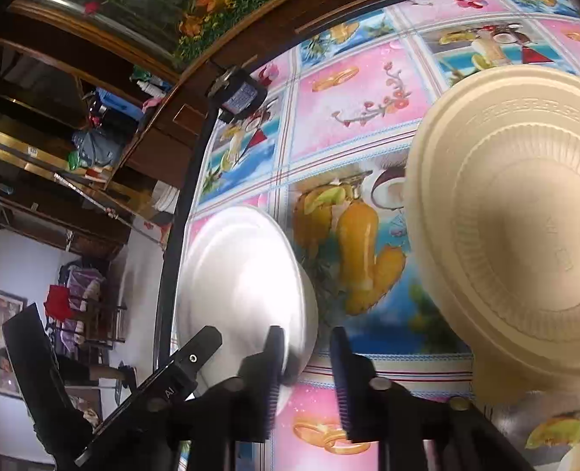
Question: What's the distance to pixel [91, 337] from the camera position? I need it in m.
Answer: Approximately 2.110 m

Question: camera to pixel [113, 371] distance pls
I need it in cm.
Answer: Approximately 185.2 cm

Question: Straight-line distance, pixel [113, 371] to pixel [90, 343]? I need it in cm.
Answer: Approximately 63.6 cm

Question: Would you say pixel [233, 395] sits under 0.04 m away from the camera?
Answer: Nope

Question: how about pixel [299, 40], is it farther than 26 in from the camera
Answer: Nope

